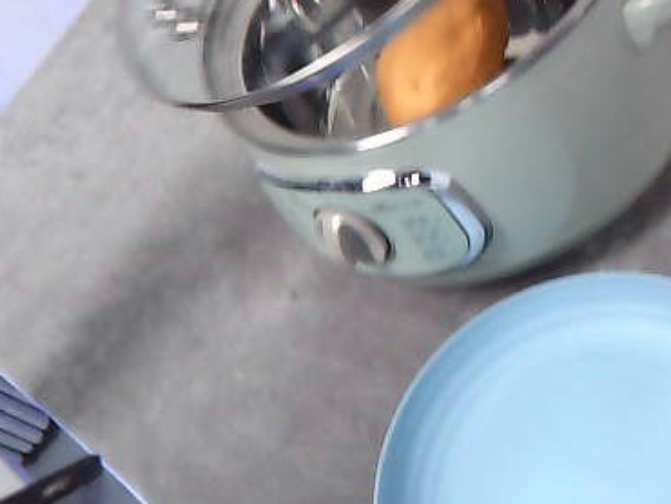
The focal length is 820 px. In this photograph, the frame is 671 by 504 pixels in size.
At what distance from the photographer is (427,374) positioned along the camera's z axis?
407 millimetres

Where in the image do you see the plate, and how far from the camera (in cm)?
[612, 503], 34.4 cm

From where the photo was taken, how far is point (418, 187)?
0.356 m

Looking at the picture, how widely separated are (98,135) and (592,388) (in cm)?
51.7

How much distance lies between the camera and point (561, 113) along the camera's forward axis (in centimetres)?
34.4

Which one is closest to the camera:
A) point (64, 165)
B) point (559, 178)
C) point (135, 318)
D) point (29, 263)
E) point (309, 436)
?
point (559, 178)

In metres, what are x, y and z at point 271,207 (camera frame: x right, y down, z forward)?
(-0.044, -0.030, 0.574)

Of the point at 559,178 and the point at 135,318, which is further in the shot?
the point at 135,318

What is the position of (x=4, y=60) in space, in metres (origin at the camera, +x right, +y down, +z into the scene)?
(-0.571, -0.329, 1.509)

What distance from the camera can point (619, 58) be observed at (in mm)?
342

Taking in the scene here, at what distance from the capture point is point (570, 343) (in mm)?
392

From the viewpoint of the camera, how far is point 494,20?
0.416m

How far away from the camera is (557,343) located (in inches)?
15.55

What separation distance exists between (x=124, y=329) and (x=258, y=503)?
193 mm

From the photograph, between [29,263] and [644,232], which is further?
[29,263]

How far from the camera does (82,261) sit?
25.82 inches

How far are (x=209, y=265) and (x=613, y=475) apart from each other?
321mm

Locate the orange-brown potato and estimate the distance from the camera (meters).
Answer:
(439, 49), 0.407 meters

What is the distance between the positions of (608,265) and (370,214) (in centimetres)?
13.1
